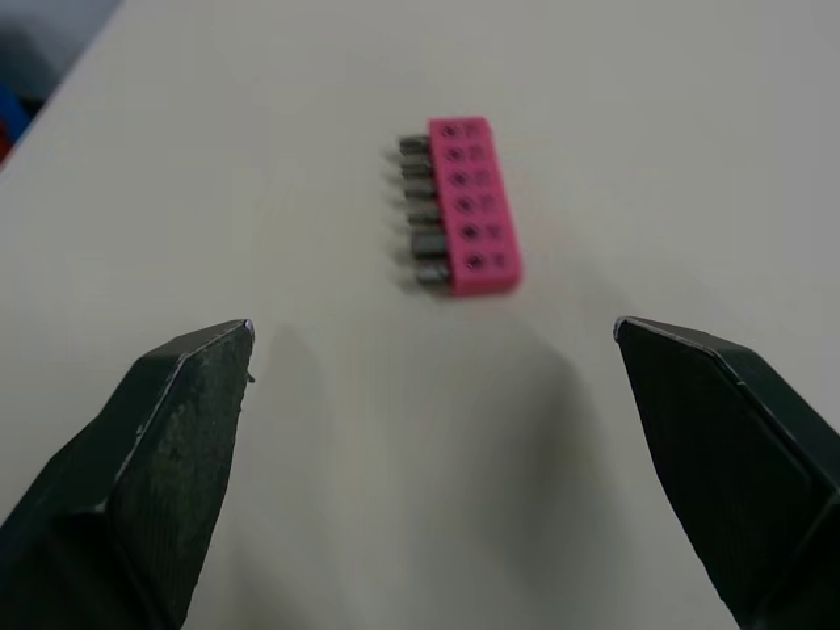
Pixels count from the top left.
Judging by the image, how wide do you think the pink bit holder is? Measure in centimetres.
2.6 cm

